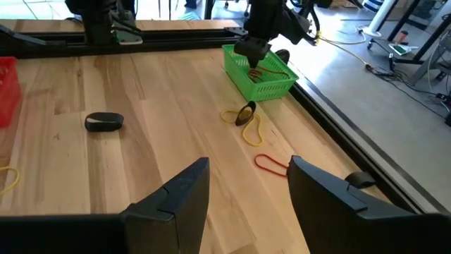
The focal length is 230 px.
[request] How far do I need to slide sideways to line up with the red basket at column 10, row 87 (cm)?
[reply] 33.9 centimeters to the left
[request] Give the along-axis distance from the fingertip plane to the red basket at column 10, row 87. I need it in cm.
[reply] Around 24.2 centimeters
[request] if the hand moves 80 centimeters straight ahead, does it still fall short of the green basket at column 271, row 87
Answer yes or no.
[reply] No
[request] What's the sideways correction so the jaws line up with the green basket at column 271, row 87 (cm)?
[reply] 7.1 centimeters to the right
